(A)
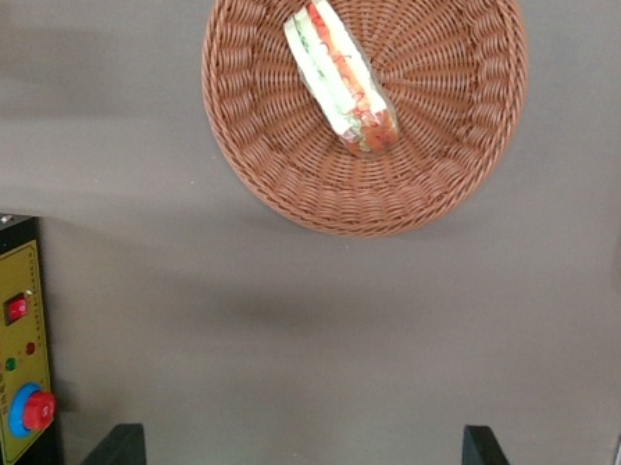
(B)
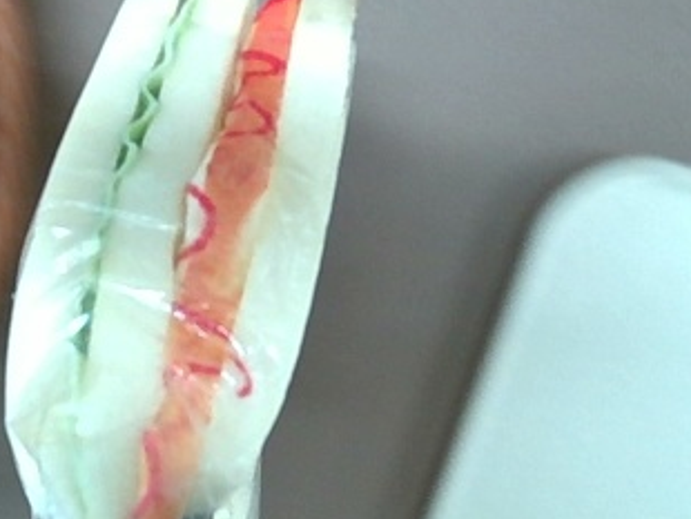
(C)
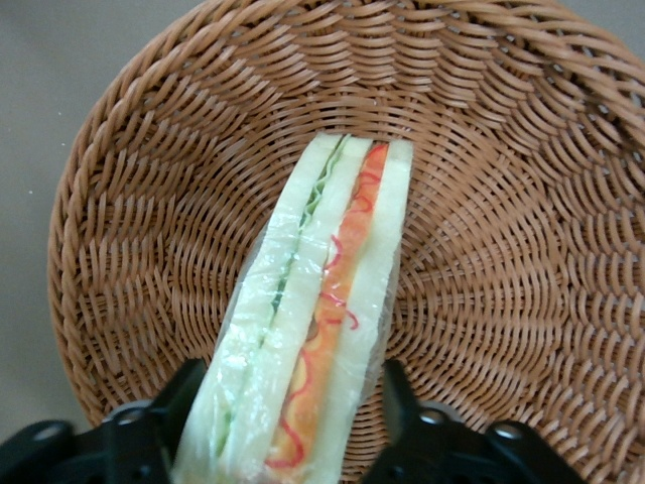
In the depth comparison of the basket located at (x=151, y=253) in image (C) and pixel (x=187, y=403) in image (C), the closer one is pixel (x=187, y=403) in image (C).
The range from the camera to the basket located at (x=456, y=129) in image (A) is 0.538 metres.
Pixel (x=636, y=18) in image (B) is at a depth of 0.285 metres.
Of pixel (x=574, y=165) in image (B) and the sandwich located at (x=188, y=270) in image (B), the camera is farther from pixel (x=574, y=165) in image (B).
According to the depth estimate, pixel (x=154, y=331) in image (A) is 0.636 metres from the camera.
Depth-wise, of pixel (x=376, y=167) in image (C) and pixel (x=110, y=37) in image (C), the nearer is pixel (x=376, y=167) in image (C).
